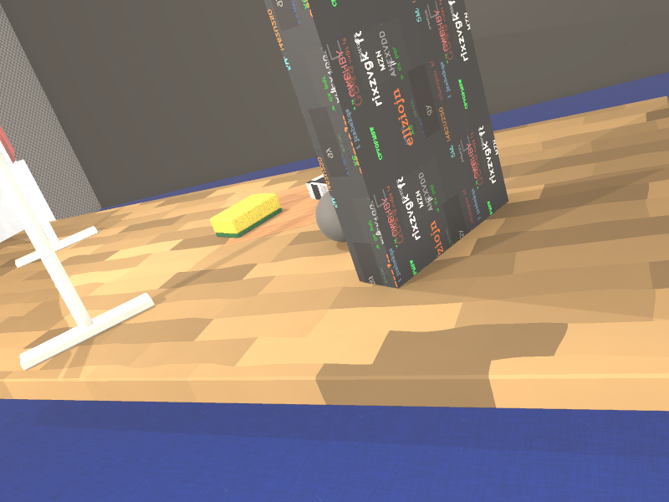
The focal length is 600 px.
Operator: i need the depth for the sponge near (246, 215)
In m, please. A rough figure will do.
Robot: 0.89 m.
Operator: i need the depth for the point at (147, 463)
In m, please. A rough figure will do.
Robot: 1.63 m.
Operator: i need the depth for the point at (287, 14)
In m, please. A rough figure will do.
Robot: 0.50 m.
